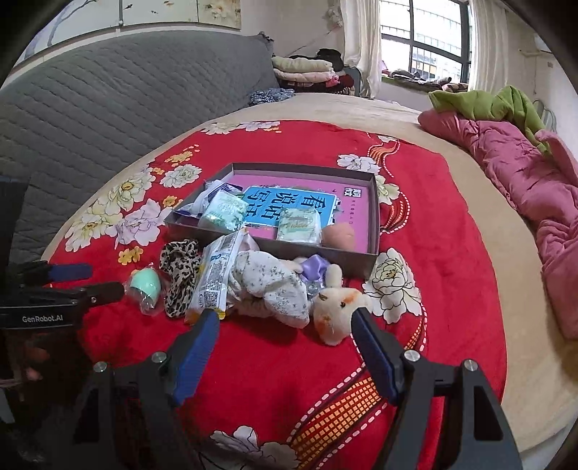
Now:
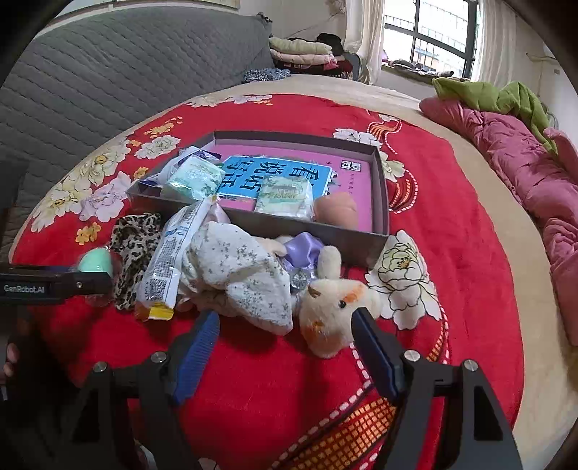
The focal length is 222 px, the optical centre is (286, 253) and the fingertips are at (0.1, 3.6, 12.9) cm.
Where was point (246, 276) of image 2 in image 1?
[277, 287]
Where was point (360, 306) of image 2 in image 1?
[358, 306]
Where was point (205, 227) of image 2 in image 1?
[246, 254]
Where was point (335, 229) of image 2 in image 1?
[338, 251]
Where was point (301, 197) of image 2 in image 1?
[311, 226]
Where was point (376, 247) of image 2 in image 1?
[370, 263]
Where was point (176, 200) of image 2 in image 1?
[212, 230]
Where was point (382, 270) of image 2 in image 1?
[375, 280]
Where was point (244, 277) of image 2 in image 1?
[276, 288]
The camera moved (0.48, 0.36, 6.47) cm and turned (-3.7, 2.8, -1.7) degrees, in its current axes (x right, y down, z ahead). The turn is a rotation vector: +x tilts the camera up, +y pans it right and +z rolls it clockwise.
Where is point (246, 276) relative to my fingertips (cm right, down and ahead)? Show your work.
In image 1: (277, 287)
Lens distortion: small
Without the rotation = (277, 287) rotated by (3.7, -2.8, 1.7) degrees = (265, 272)
Disparity in x = 265 − 246 = 19 px
Pixels from centre = 265 − 286 = -21 px
Depth = (focal length × move right − pixels from centre × move ahead) ÷ disparity = (222 × 0.48 − (-21) × 6.47) ÷ 19 = (106.56 − (-135.87)) ÷ 19 = 242.43 ÷ 19 = 12.8 cm
Right of the camera = (x − centre x) × depth ÷ focal length = (246 − 286) × 12.8 ÷ 222 = -2.3 cm
Down from the camera = (y − centre y) × depth ÷ focal length = (276 − 253) × 12.8 ÷ 222 = 1.3 cm
Offset = (right, down, depth) − fingertips = (-2.3, 1.3, 12.8) − (0.1, 3.6, 12.9) = (-2.4, -2.3, -0.1) cm
Between the fingers? no
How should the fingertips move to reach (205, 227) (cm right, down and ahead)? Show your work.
In image 1: (246, 254)
Lens distortion: too large to triangulate
Estimated depth ≈ 13.2 cm
Right of the camera ≈ -5.1 cm
Down from the camera ≈ -1.6 cm
Offset = (right, down, depth) − fingertips = (-5.1, -1.6, 13.2) − (0.1, 3.6, 12.9) = (-5.2, -5.2, 0.3) cm
Between the fingers? no
